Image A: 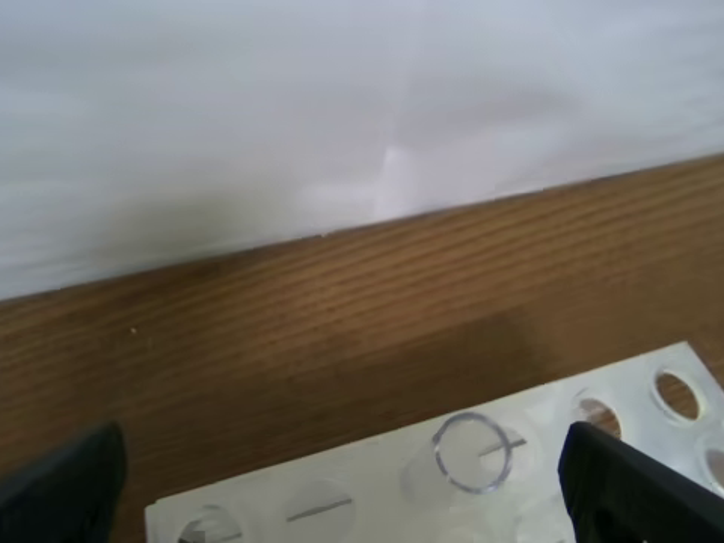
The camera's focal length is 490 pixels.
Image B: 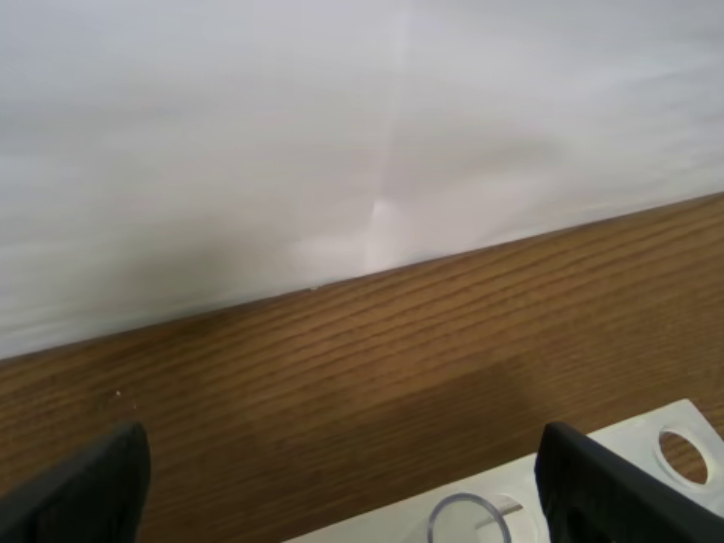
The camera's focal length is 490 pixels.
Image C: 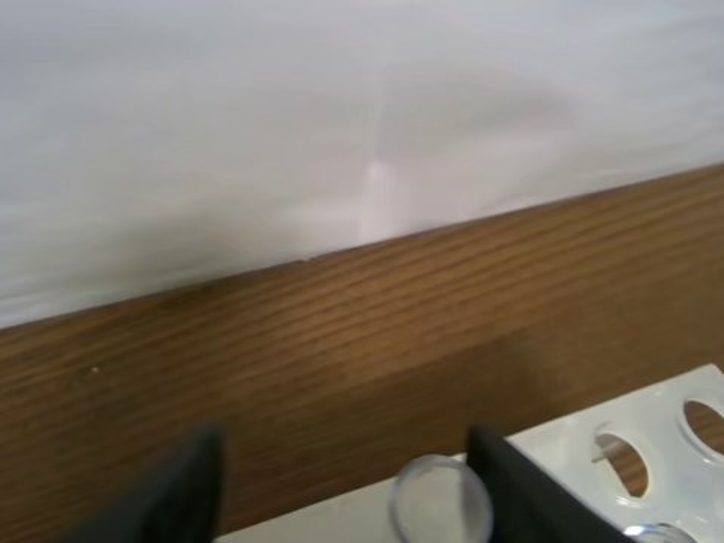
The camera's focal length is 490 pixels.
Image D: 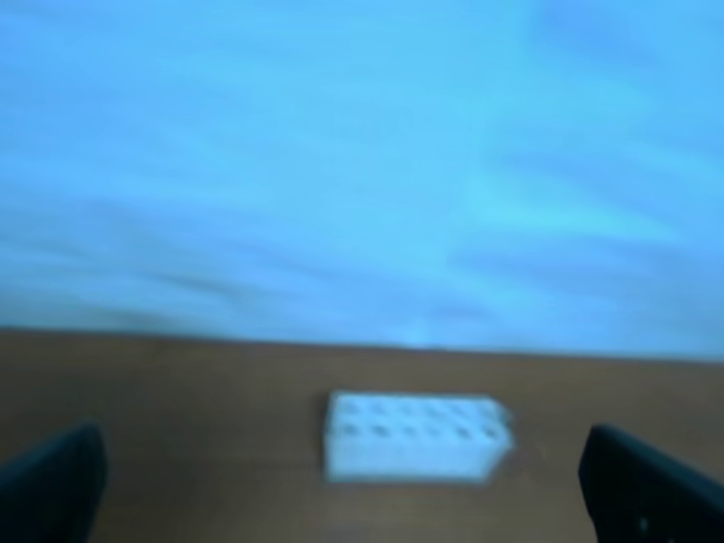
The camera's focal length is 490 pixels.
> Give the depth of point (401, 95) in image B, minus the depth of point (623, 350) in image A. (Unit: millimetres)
-55 millimetres
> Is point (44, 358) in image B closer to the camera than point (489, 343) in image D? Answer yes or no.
Yes
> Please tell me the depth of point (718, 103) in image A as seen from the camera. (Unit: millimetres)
327 millimetres
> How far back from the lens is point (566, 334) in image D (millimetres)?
698 millimetres
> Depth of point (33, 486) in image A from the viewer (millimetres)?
68 millimetres
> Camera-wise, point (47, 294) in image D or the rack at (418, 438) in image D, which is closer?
The rack at (418, 438) in image D
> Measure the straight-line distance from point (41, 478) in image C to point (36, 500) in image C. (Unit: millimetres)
8 millimetres
